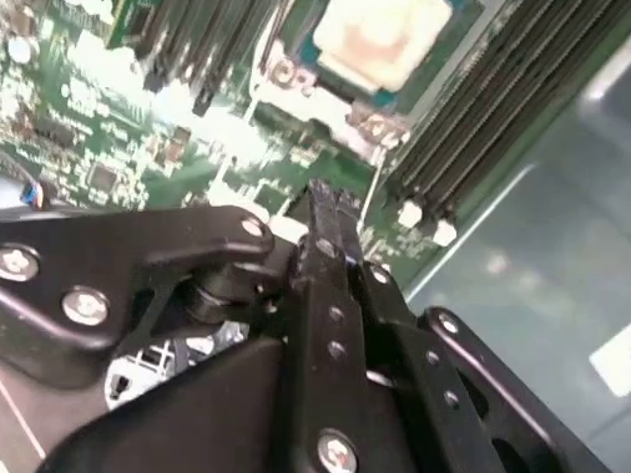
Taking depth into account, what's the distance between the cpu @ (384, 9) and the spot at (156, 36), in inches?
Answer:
About 3.5 inches.
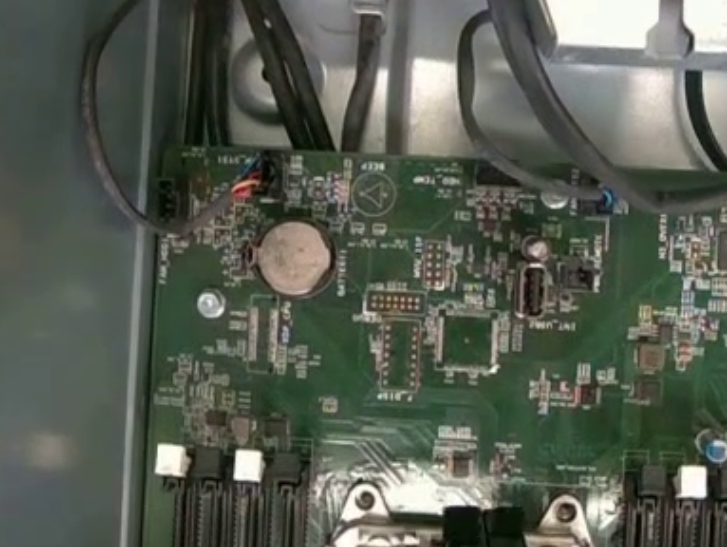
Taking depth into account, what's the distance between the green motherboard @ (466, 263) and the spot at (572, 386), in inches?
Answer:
About 1.8 inches.
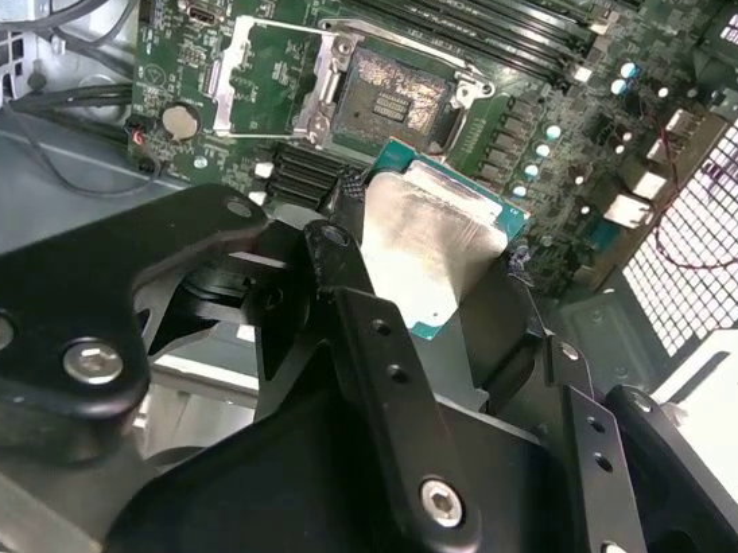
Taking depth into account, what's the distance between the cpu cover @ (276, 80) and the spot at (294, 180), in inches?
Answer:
About 2.4 inches.
